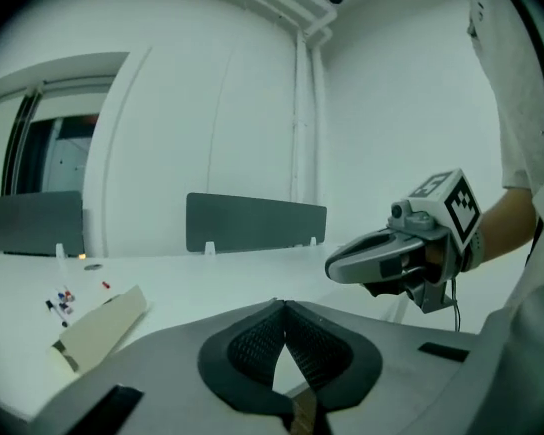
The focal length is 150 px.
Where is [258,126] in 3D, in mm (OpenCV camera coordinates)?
(-86, -548, 845)

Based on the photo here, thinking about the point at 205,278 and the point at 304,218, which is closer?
the point at 205,278

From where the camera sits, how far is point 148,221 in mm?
579

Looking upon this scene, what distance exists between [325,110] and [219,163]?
1.01 meters

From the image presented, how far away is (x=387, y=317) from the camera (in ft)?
0.76

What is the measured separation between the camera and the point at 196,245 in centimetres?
58.0

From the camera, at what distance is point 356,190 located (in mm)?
997

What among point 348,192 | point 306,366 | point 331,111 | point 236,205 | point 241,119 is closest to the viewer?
point 306,366

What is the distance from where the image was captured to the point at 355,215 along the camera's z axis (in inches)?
39.09

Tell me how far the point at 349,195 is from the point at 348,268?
1049 mm

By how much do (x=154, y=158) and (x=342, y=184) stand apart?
1179 mm

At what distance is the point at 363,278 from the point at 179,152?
2.684 feet

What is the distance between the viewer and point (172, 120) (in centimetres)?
60.2

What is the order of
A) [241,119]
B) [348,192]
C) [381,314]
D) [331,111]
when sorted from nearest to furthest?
1. [381,314]
2. [241,119]
3. [348,192]
4. [331,111]

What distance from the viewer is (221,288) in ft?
1.12

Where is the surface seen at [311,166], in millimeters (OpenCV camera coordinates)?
(279, -369, 1039)

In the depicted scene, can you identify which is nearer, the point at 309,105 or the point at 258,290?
the point at 258,290

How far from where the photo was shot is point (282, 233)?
31.34 inches

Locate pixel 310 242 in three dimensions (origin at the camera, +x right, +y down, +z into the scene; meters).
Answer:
(0.238, 0.154, 0.906)

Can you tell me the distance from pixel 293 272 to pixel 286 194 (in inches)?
23.36

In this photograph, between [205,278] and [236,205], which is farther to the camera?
[236,205]

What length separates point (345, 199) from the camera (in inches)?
41.48

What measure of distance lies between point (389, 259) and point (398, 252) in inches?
0.44
